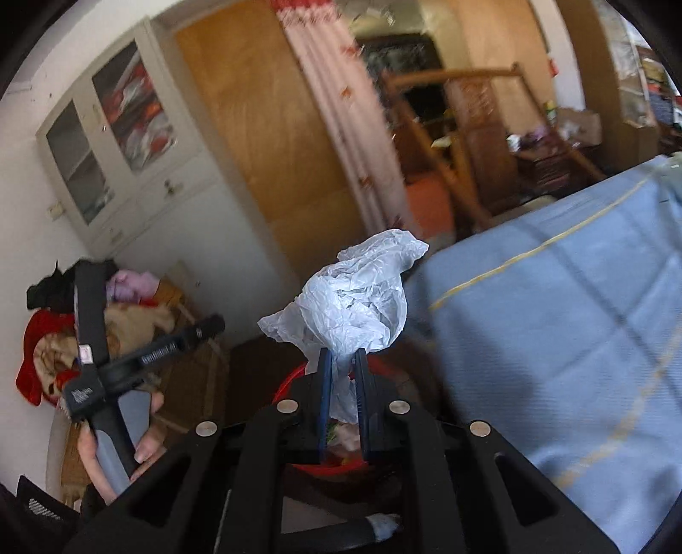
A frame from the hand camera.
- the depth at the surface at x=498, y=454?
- approximately 5.0 centimeters
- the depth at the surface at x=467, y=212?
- approximately 47.6 centimeters
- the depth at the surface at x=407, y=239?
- approximately 15.6 centimeters
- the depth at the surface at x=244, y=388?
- approximately 116.7 centimeters
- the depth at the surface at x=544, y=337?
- approximately 13.2 centimeters
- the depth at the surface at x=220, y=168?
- approximately 92.3 centimeters
